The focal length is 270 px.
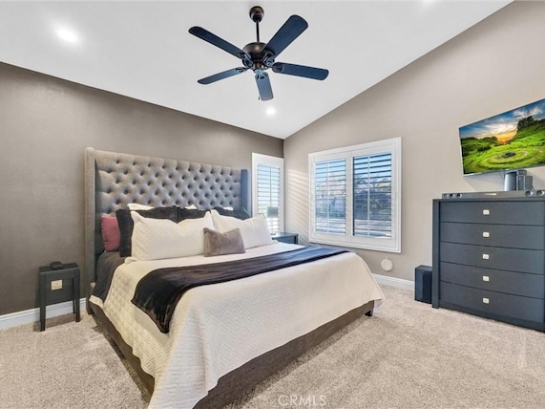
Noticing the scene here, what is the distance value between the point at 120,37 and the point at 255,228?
2.30 metres

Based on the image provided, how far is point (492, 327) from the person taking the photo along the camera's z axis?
2563 millimetres

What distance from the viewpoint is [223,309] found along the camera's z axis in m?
1.58

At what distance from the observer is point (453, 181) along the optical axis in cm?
327

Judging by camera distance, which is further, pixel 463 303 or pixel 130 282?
pixel 463 303

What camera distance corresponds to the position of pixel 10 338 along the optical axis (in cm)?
241

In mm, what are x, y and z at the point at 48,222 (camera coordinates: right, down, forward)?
(-2326, 182, 2840)

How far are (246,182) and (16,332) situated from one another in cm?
317

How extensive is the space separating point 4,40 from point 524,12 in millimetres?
5014

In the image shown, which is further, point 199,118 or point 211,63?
point 199,118

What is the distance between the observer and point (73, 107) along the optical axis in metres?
2.98

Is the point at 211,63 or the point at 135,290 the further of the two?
the point at 211,63

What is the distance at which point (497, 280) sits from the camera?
2.65 m

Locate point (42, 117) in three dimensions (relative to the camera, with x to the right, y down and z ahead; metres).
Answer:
(-2.35, -0.90, 2.80)

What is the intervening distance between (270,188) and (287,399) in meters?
3.67

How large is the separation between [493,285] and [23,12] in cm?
479

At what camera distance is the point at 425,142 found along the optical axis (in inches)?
138

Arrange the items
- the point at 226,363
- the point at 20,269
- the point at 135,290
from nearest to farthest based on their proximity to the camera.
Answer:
the point at 226,363 → the point at 135,290 → the point at 20,269

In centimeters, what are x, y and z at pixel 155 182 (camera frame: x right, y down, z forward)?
(-150, -28, 348)

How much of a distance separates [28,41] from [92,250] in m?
2.02

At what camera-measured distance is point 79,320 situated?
9.06 feet

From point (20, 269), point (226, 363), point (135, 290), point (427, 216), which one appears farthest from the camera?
point (427, 216)

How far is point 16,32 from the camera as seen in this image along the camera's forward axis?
2282mm
